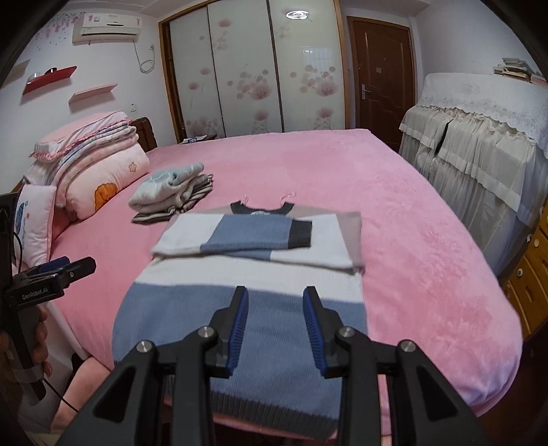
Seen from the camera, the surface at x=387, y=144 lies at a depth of 253.3cm.
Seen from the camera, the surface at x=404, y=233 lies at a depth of 41.8cm.
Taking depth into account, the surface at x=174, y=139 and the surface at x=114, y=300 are 260.1cm apart.
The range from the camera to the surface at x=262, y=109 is 204.7cm.
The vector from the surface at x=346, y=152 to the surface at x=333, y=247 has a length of 71.5cm.
